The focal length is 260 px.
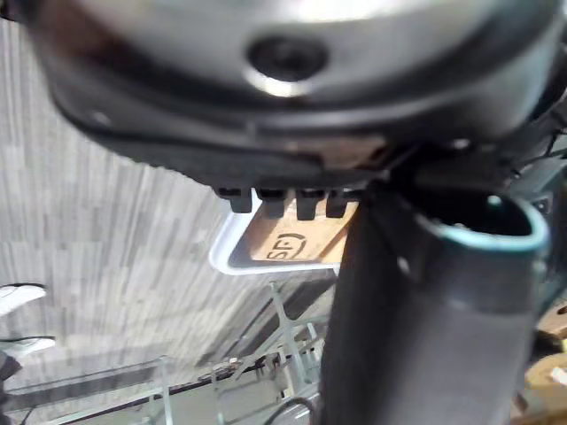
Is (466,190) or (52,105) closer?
(466,190)

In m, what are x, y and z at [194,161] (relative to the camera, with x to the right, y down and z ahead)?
(-0.025, -0.016, 0.065)

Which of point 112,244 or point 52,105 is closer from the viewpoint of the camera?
point 52,105

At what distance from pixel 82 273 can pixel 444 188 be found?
1597 mm

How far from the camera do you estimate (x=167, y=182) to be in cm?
99.5

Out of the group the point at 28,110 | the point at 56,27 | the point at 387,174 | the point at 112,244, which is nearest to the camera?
the point at 56,27

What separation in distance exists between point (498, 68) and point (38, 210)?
1239 mm

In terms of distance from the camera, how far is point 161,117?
5.3 centimetres

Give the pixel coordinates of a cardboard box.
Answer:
(292,240)

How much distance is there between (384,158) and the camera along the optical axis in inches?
2.48

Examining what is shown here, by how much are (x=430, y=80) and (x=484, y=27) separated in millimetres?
11

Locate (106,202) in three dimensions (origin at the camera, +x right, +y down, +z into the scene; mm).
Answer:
(-689, -87, 962)

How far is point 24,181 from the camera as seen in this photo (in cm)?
78.9

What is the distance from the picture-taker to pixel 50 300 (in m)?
1.321

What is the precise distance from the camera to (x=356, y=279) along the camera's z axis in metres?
0.060

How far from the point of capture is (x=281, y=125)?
5.4 centimetres

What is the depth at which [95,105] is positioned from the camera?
0.167ft

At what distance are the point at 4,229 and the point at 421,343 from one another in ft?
4.369
